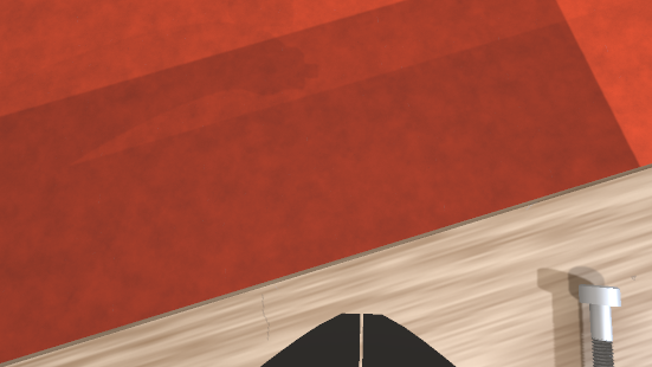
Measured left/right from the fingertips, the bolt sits 9.6 centimeters right.
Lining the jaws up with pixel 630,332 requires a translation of 11.4 centimeters right and 4.6 centimeters down.
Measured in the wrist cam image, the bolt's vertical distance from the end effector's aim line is 4.1 centimeters down.
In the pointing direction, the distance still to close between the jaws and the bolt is 6.2 centimeters.
